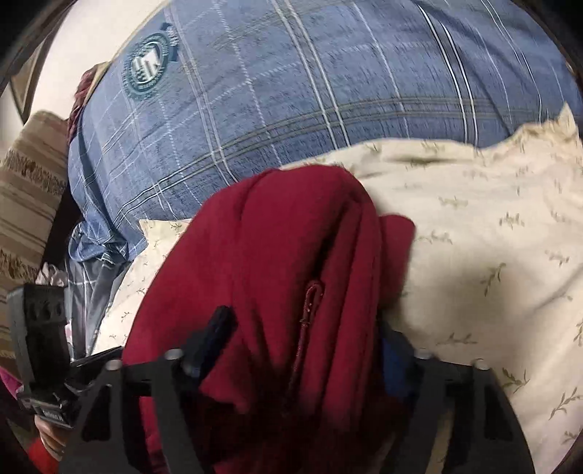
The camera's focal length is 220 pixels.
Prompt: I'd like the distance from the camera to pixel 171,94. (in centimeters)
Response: 24.0

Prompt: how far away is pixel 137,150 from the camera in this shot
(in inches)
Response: 11.9

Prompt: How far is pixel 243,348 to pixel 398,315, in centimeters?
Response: 8.4

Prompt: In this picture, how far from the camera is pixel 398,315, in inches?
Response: 4.4

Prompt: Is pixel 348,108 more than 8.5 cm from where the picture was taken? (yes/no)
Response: Yes

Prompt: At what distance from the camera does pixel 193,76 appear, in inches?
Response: 8.7

